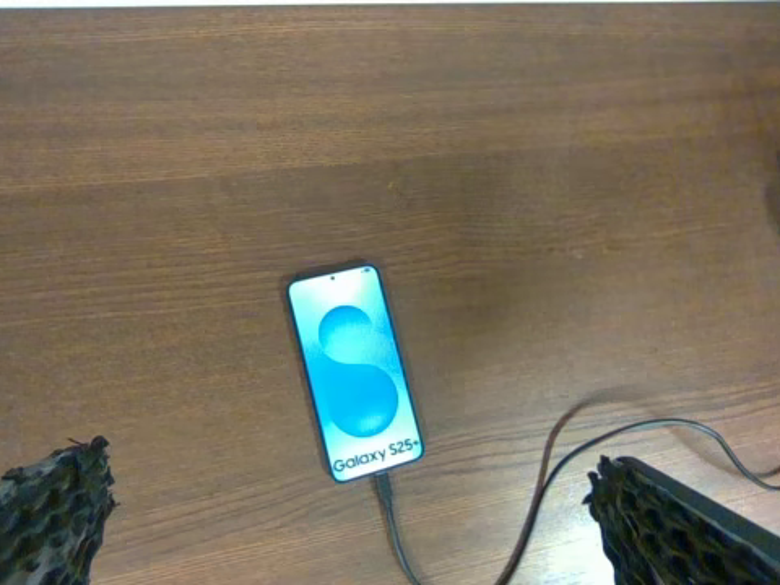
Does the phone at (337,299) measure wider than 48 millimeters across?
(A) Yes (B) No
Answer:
A
